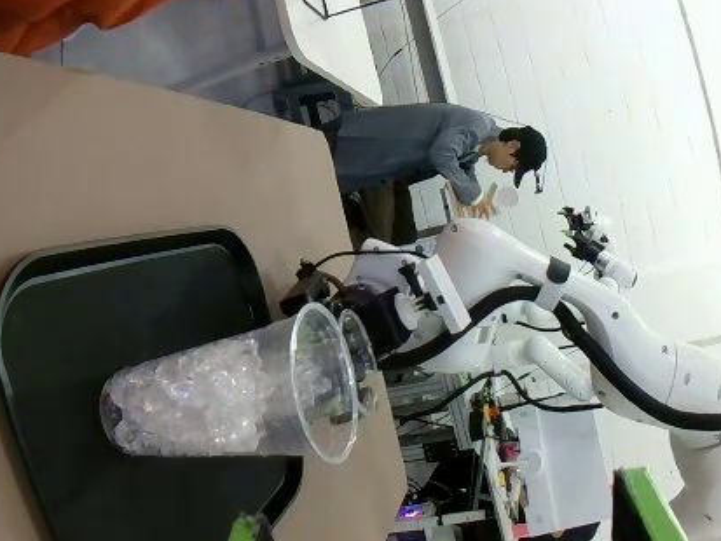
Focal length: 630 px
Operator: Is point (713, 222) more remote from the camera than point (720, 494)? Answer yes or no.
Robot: Yes.
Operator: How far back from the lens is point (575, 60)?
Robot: About 3.73 m.
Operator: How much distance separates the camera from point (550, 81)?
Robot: Looks like 3.80 m.
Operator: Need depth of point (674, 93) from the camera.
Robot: The depth is 3.54 m.
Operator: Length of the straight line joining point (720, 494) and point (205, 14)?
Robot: Around 2.64 m, point to point.
